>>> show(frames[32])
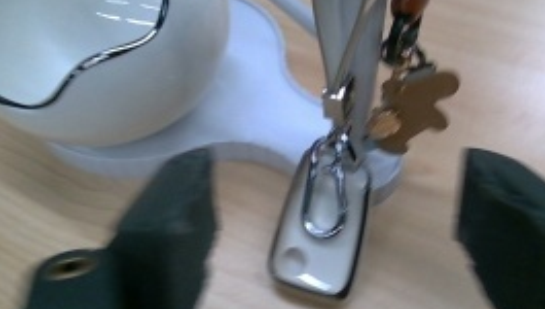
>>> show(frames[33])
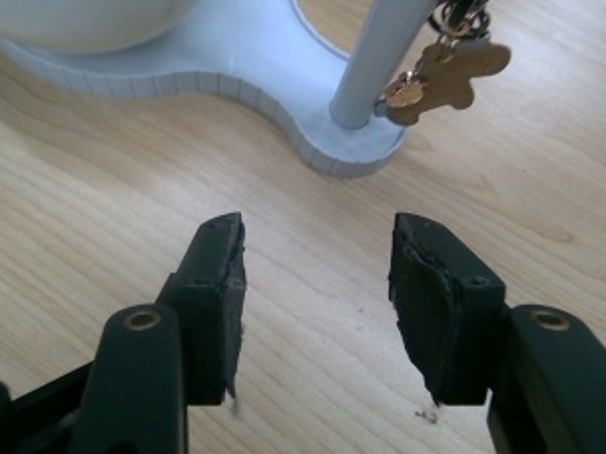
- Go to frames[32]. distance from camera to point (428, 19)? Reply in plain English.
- Maybe 32.5 cm.
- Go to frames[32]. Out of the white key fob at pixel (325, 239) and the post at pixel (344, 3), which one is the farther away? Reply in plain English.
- The white key fob is the more distant one.
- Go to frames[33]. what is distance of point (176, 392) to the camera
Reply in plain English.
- Looks like 5.5 cm.
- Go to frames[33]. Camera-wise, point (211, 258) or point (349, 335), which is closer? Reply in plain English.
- Point (211, 258).
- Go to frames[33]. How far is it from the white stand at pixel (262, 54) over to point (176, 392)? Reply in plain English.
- ~18.8 cm
